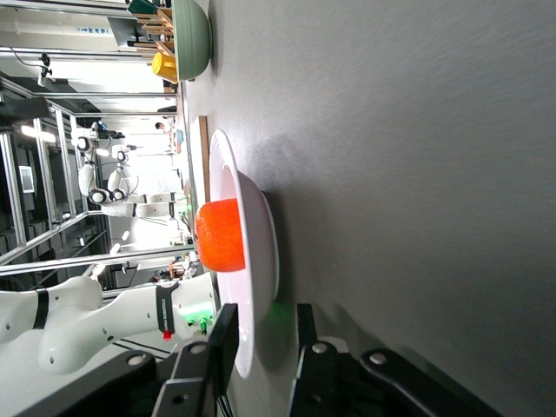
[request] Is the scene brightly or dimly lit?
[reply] Brightly lit
[request] Measure the orange at 221,236 to the spot at pixel 71,354, straight line. A rough figure will do.
[reply] 67 centimetres
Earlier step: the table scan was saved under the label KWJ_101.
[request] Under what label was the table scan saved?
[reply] KWJ_101
[request] What is the Euclidean distance between the spot at pixel 214,288 and the spot at pixel 258,254? A rough figure will do.
[reply] 69 centimetres
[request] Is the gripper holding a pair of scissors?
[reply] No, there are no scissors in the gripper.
[request] Quick check: how far is the spot at pixel 381,223 from the spot at pixel 375,339? A rough figure will do.
[reply] 5 centimetres
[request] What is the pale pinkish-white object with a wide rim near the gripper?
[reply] It is a bowl.
